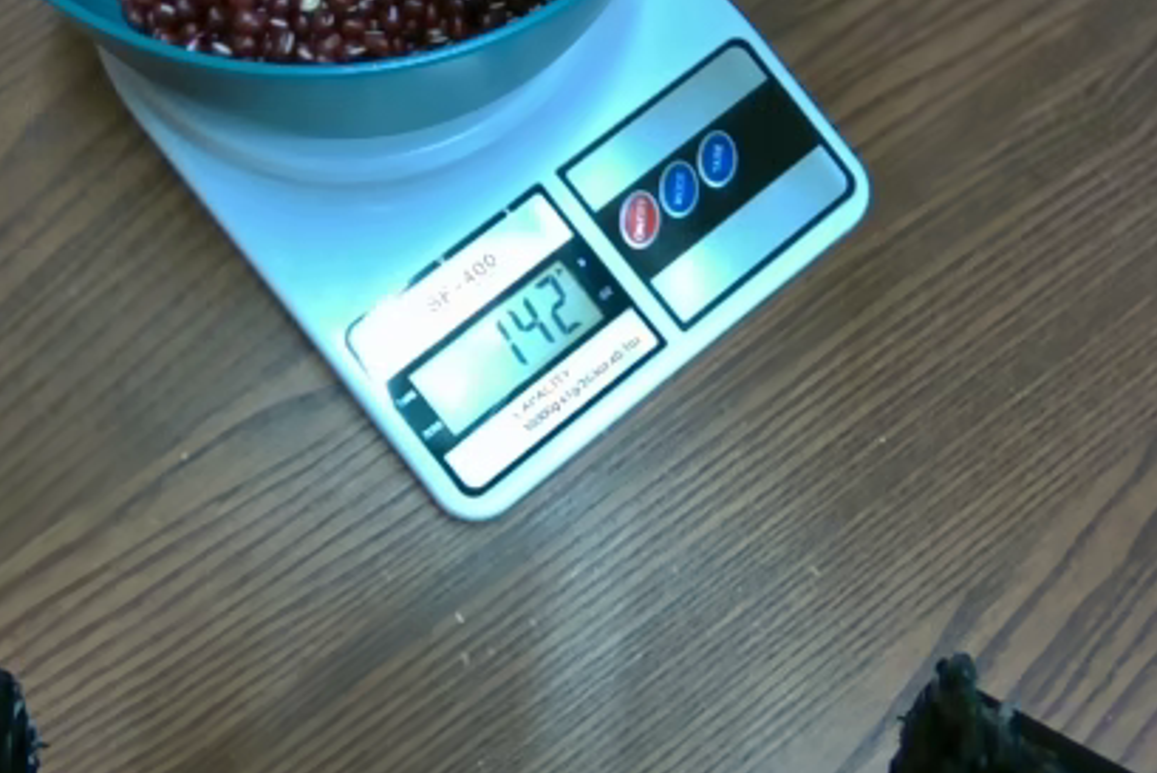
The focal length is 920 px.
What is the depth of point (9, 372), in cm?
25.8
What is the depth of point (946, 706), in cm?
9.1
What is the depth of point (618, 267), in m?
0.25
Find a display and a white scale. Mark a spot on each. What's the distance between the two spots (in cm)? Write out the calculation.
Display: pixel (513, 341), depth ≈ 24.4 cm
White scale: pixel (513, 256), depth ≈ 24.6 cm
Offset across the image ≈ 2.3 cm
Depth offset = 24.6 − 24.4 = 0.2 cm
Distance = √(offset across the image² + depth offset²) = √(2.3² + 0.2²) = 2.3 cm
